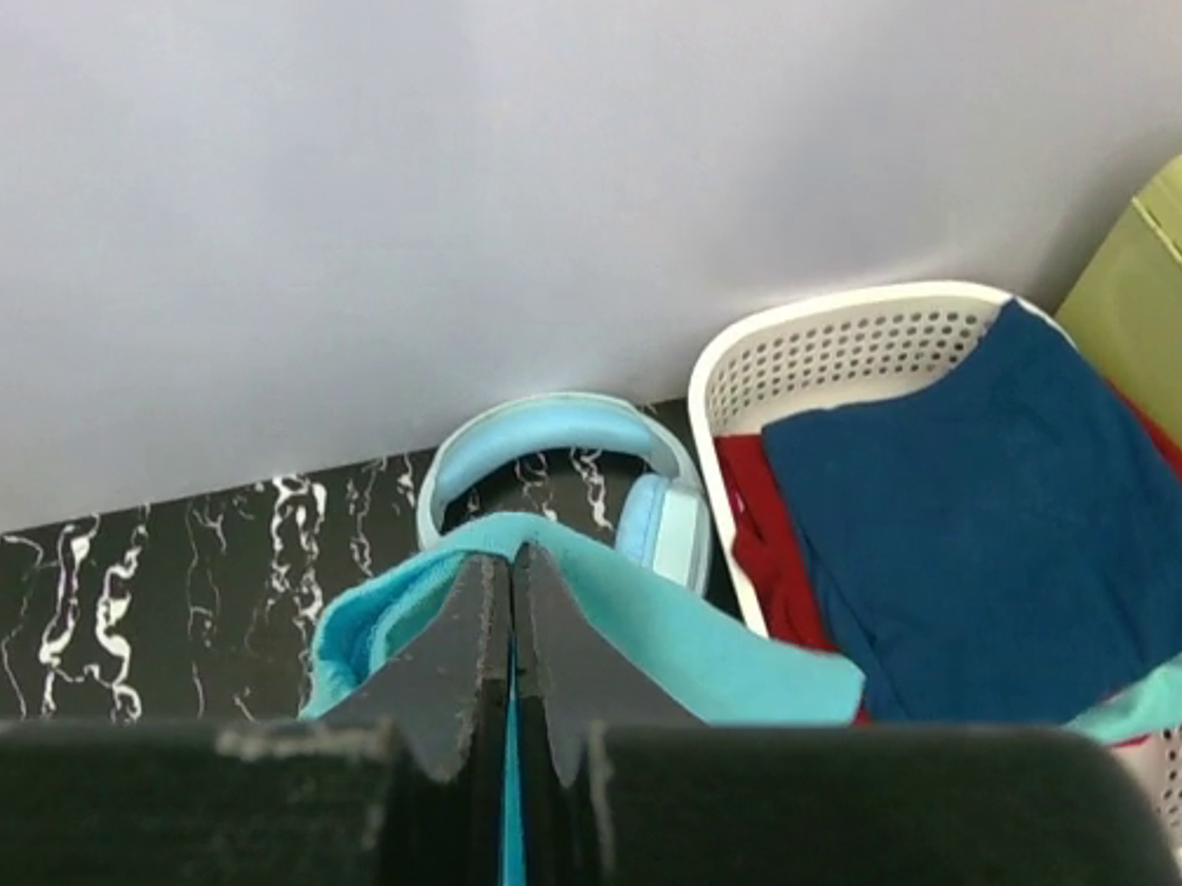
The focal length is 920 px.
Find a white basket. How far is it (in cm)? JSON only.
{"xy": [870, 344], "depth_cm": 62.0}
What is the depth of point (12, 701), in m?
0.607
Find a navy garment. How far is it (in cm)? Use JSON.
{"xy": [1011, 555], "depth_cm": 50.1}
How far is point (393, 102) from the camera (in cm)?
41.6
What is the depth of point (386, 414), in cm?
62.9
